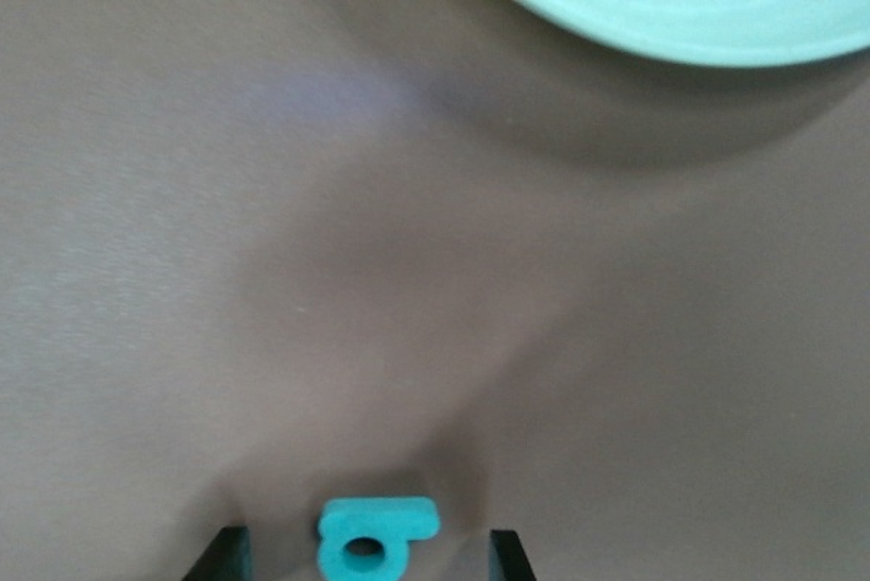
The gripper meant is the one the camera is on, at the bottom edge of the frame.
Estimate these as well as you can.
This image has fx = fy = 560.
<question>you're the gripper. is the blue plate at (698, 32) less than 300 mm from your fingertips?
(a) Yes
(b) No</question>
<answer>a</answer>
